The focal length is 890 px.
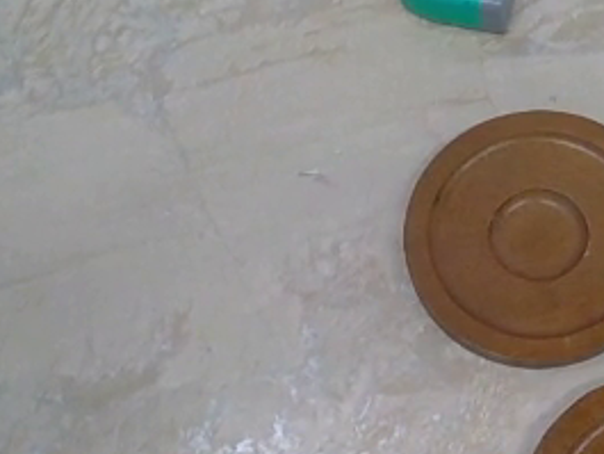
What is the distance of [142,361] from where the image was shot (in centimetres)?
38.4

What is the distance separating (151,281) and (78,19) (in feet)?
0.475

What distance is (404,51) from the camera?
412 millimetres

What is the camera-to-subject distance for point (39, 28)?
1.534 feet

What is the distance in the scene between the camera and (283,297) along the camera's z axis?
0.379m

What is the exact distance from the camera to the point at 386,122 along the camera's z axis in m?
0.400

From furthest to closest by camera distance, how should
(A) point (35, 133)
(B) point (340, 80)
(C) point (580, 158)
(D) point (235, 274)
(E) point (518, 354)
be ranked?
(A) point (35, 133)
(B) point (340, 80)
(D) point (235, 274)
(C) point (580, 158)
(E) point (518, 354)

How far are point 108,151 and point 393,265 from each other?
0.476 ft

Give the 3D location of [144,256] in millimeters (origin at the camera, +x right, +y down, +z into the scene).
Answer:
(-66, 14, 404)

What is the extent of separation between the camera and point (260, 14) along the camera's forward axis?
43.9 centimetres

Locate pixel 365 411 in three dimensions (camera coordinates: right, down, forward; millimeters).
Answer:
(25, 74, 351)

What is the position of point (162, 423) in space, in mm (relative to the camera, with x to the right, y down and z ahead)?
(-56, 80, 371)

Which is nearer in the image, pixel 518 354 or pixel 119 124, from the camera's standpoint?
pixel 518 354

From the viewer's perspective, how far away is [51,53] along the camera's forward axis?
46.0cm

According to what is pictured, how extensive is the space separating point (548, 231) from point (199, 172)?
15.7 centimetres

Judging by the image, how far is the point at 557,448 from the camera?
1.039 ft

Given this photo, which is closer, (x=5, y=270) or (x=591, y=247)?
(x=591, y=247)

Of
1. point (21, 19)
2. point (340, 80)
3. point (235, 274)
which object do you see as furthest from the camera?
point (21, 19)

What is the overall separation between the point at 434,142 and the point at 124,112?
14.5 centimetres

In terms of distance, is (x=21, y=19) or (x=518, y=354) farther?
(x=21, y=19)

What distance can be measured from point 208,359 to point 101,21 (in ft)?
0.595

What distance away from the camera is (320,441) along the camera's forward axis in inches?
13.83
